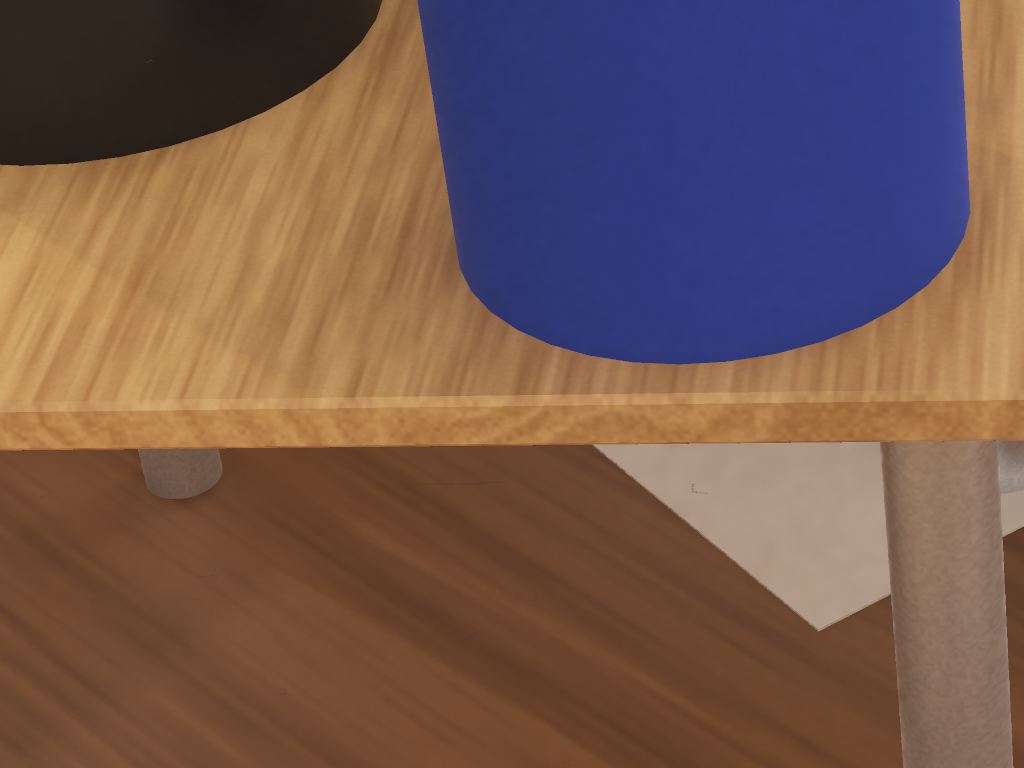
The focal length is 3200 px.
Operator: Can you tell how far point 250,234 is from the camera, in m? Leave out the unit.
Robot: 0.452
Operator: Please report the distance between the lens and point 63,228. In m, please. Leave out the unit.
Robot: 0.460
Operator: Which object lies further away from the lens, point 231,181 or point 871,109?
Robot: point 231,181
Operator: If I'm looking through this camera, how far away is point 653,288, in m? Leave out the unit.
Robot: 0.406
